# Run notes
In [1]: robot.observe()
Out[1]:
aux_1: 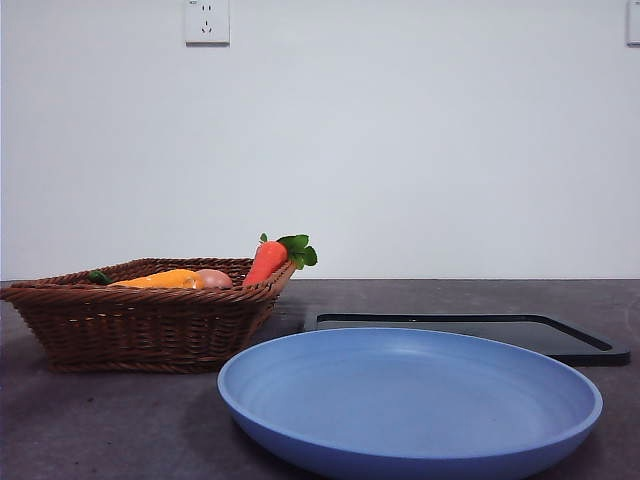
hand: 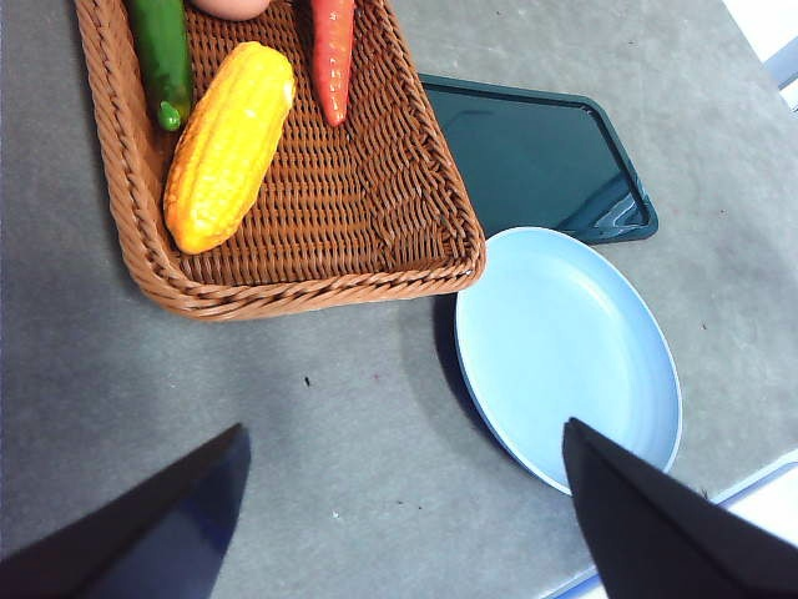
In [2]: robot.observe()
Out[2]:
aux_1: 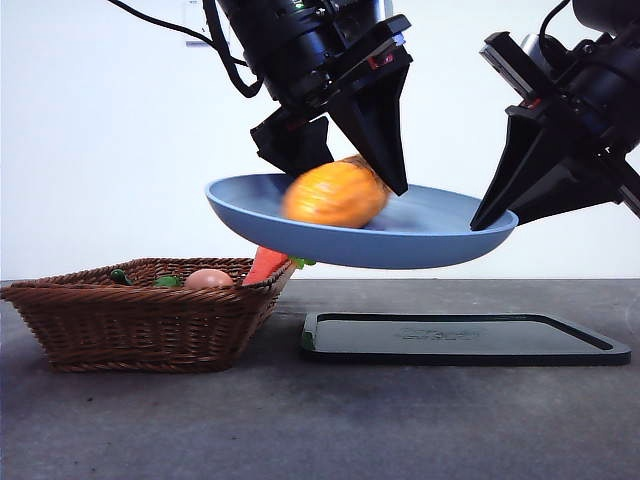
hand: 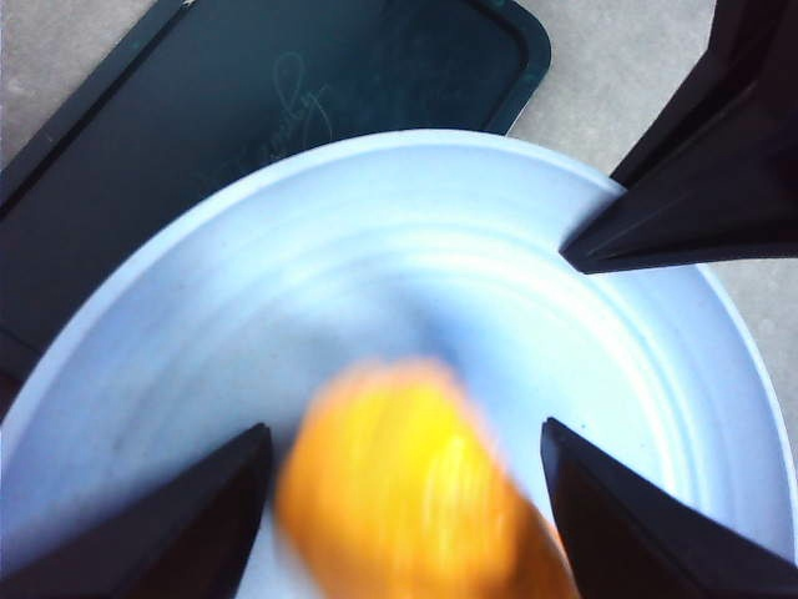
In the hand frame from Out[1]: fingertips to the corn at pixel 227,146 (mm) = 219
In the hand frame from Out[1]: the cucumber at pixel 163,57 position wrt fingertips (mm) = left 138, up 87, forward 241
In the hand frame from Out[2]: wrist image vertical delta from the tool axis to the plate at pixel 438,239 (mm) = up 34
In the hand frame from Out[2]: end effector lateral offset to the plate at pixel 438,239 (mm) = right 7
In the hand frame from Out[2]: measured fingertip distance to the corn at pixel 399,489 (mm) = 22
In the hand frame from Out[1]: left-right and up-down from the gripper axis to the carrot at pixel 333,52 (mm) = left 51, up 93
